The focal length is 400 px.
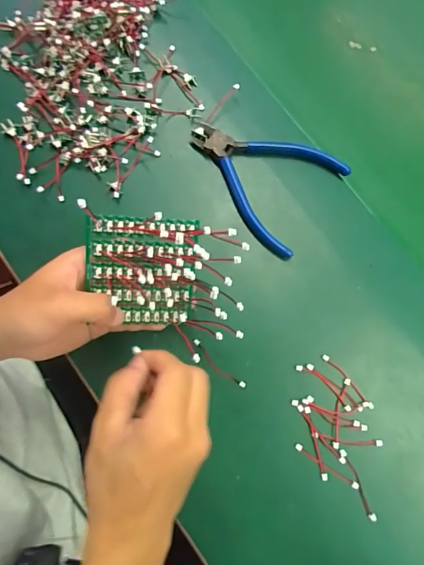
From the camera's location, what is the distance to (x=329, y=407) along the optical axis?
33.3cm

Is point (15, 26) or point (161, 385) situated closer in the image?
point (161, 385)

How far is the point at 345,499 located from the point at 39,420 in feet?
1.06

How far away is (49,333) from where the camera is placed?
28.3 cm

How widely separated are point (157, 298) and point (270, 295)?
106 millimetres

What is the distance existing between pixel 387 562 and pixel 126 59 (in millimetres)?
500

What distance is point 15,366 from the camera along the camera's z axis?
1.507 ft

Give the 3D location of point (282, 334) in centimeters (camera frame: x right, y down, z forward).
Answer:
(6.2, 4.5, 34.9)

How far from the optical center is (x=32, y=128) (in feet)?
1.23

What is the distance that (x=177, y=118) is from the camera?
1.259 ft

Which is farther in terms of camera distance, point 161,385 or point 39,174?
point 39,174

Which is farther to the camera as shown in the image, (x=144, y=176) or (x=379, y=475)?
(x=144, y=176)

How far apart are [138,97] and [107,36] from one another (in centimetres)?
6.7

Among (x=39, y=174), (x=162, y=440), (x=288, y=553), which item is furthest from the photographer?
(x=39, y=174)

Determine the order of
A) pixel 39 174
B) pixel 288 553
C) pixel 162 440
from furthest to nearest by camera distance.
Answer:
pixel 39 174 > pixel 288 553 > pixel 162 440

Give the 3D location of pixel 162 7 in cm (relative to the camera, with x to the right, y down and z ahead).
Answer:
(-4.9, -27.6, 40.0)

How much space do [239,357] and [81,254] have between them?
15.5cm

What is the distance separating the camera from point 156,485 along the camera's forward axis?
23.4 cm

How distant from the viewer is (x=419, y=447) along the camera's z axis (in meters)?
0.33

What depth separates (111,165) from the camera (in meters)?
0.37

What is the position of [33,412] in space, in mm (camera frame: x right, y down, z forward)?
(-199, 144, 444)

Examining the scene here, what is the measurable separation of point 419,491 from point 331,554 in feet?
0.29

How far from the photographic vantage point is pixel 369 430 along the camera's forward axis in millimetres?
331
